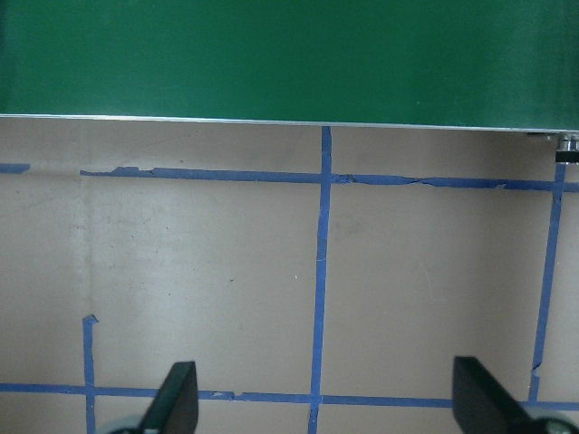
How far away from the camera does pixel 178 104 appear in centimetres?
35.1

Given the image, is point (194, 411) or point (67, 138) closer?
point (194, 411)

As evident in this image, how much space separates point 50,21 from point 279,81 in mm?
195

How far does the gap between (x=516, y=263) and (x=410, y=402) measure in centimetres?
18.8

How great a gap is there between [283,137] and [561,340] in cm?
36.8

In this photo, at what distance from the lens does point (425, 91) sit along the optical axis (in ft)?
1.142

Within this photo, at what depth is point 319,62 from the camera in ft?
1.138

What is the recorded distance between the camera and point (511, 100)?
34.8 cm

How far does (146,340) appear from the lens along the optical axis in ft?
1.487

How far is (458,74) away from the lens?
0.347 meters

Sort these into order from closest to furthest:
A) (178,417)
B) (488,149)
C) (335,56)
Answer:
(178,417), (335,56), (488,149)

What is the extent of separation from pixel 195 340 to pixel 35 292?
177 millimetres

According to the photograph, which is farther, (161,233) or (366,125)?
(161,233)

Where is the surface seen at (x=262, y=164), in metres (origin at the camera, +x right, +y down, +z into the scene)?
(-0.028, -0.054, 0.427)

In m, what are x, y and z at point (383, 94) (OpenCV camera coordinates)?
(0.079, -0.102, 0.349)

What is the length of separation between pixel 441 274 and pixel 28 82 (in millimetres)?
426

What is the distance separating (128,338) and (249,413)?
0.156m

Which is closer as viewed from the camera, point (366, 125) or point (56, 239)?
point (366, 125)

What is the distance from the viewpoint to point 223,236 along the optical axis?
0.437 metres

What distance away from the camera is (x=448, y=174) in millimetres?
426

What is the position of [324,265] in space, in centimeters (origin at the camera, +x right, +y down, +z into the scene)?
(3.7, 5.0, 44.0)

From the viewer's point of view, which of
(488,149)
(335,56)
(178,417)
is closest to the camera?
(178,417)

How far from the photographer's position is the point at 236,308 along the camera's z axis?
447mm
